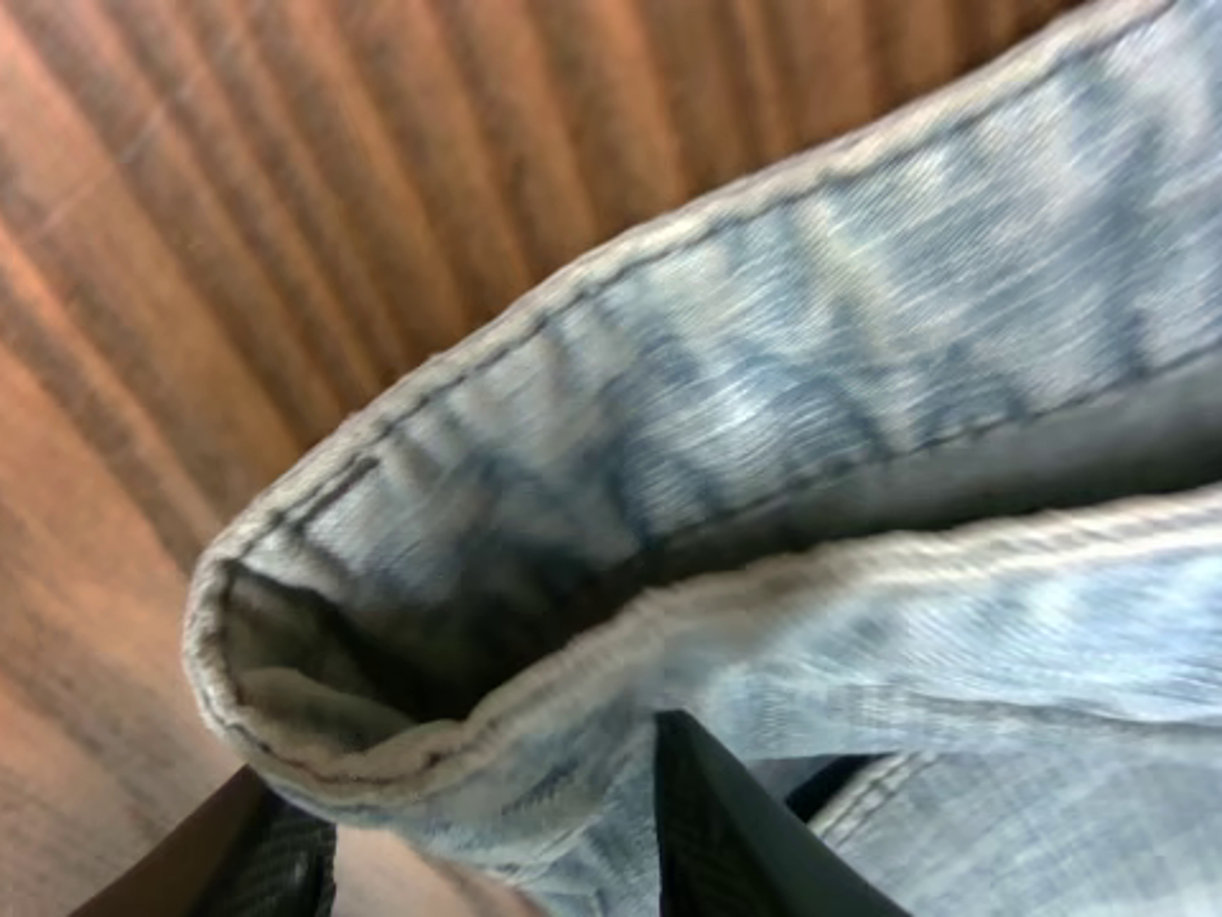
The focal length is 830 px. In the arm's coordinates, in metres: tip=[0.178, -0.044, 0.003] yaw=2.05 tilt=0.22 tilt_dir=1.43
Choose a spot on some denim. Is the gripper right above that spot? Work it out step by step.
Denim: pixel (843, 485)
Going straight down, the gripper lands at: (494, 753)
Gap right in the image ≈ 0.044 m
Gap up in the image ≈ 0.024 m
Image right, in the arm's axes = (cos(yaw), sin(yaw)) = (cos(2.05), sin(2.05)) = (-0.461, 0.887)
Image up, in the arm's axes = (-sin(yaw), cos(yaw)) = (-0.887, -0.461)
Move = gap right · image right + gap up · image up = 0.044 · (-0.461, 0.887) + 0.024 · (-0.887, -0.461) = (-0.042, 0.028) m
New position = tip + move = (0.178, -0.044) + (-0.042, 0.028) = (0.136, -0.016) m
Distance to move = √((-0.042)² + 0.028²) = 0.050 m
Lined up (within 0.02 m)? 0.050 ≥ 0.02, so no
